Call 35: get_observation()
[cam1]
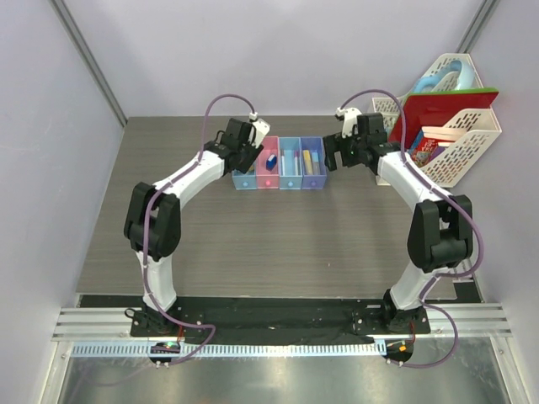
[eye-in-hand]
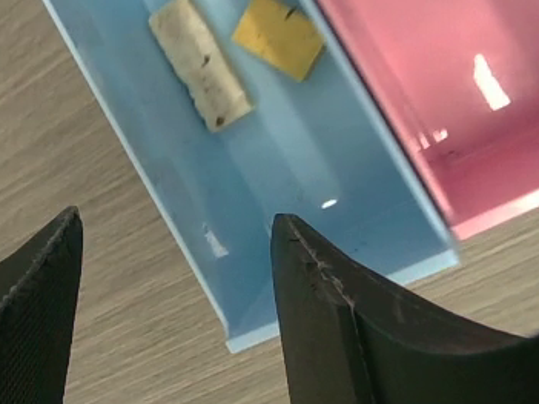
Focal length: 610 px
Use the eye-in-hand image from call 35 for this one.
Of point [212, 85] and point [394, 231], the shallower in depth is point [394, 231].
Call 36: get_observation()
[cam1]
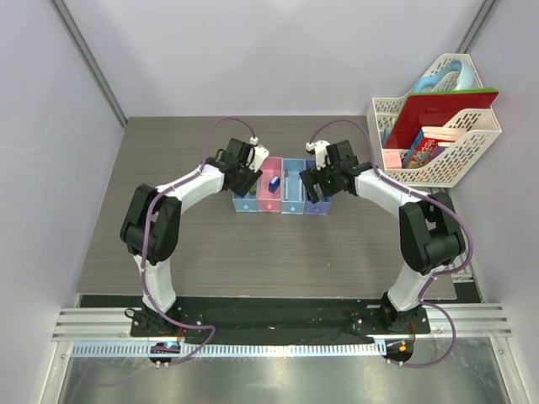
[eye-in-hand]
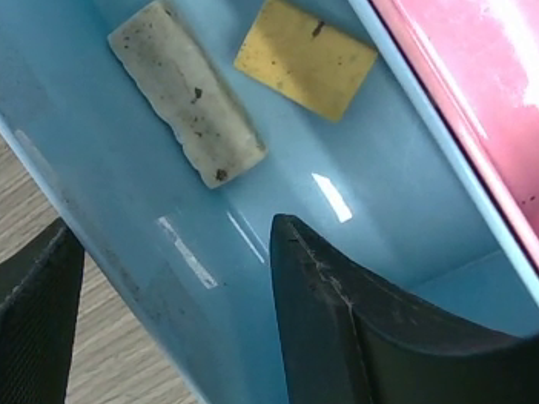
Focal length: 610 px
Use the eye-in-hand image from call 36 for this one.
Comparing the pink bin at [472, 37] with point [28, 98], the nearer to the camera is point [28, 98].
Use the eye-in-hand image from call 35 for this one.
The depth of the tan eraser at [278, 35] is 23.0 cm.
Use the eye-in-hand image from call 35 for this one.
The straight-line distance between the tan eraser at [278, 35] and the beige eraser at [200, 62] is 3.5 cm.
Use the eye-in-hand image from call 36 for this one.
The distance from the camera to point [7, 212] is 20.7 cm.
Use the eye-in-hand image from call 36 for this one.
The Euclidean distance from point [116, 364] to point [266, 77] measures 12.5 cm.
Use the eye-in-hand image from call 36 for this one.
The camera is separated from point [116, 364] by 22.6 cm.
